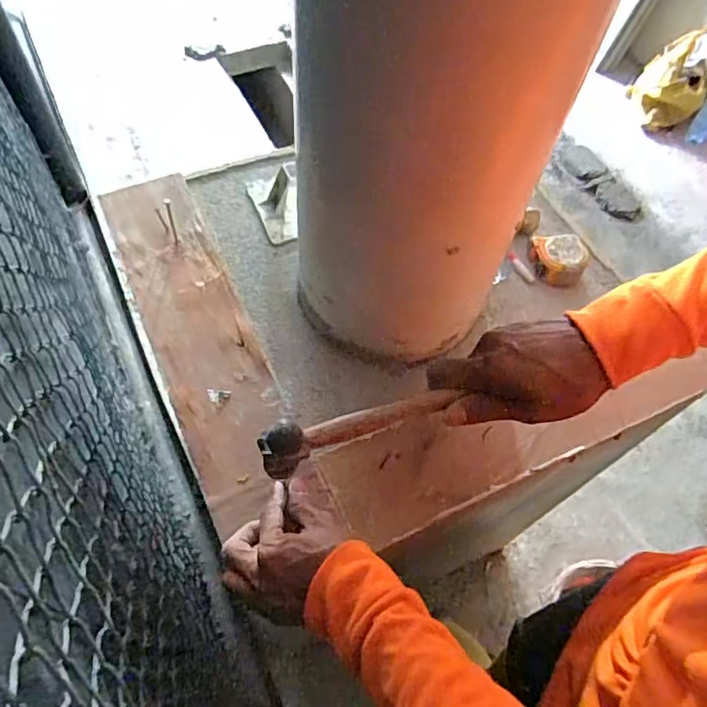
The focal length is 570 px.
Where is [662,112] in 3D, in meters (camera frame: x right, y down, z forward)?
(1.096, -0.855, 2.018)

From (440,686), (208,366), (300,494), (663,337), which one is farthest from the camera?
(208,366)

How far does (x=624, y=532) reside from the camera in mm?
1384

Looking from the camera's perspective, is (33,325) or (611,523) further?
(611,523)

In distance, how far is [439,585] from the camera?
4.429 feet

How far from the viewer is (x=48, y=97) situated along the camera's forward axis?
1.703m

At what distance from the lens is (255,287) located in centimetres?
66.9

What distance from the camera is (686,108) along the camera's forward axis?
1.986m

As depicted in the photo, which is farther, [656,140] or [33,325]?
[656,140]

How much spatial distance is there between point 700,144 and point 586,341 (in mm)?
2047

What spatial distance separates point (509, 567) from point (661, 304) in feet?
3.650

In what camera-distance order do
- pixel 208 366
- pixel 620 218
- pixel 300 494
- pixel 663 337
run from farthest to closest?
1. pixel 620 218
2. pixel 208 366
3. pixel 300 494
4. pixel 663 337

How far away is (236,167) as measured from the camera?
0.768 meters

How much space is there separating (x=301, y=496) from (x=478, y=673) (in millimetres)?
214

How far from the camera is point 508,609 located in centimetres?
131.5

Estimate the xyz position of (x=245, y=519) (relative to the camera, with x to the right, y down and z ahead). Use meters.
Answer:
(-0.099, 0.152, 0.519)

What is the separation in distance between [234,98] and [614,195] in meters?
1.509

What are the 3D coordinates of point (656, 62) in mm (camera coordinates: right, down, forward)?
(1079, -1033, 2022)

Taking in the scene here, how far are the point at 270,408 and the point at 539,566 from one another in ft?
3.373

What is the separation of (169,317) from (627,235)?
1.685 meters

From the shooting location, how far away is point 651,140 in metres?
2.025

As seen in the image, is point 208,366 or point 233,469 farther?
point 208,366

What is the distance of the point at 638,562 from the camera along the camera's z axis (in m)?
0.613
